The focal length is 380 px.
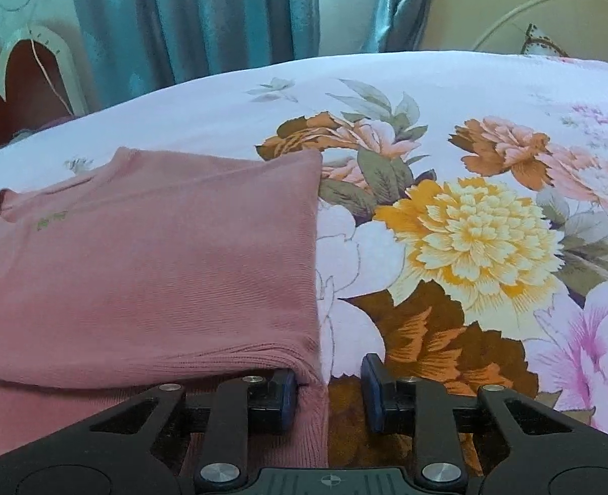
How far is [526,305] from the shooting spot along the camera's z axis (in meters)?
0.164

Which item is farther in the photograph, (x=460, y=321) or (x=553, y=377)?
(x=460, y=321)

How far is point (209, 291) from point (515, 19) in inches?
57.14

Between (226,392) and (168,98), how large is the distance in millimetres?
444

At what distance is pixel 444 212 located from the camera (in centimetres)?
22.5

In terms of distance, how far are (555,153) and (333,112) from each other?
0.677 ft

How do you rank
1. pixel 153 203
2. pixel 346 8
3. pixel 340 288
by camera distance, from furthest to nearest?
1. pixel 346 8
2. pixel 153 203
3. pixel 340 288

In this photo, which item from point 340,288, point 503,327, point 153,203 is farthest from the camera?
point 153,203

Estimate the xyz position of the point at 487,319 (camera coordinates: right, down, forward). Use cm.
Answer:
(8.8, 3.4, 16.3)

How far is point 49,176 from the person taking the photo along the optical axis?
0.347 m

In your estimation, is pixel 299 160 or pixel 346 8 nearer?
pixel 299 160

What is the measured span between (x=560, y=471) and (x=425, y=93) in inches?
15.07

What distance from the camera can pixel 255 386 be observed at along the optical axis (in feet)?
0.321

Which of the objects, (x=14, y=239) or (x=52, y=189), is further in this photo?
(x=52, y=189)

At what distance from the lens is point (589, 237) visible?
0.191 meters

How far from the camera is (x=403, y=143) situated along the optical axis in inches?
11.44

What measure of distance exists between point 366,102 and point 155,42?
1.115 metres

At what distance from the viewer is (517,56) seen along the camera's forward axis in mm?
468

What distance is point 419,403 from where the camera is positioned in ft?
0.267

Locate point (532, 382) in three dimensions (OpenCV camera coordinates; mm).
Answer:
(99, 58, 135)

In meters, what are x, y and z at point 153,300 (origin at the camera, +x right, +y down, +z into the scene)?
(-0.082, 0.028, 0.191)

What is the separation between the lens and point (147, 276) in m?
0.204

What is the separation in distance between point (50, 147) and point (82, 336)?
37.7 cm
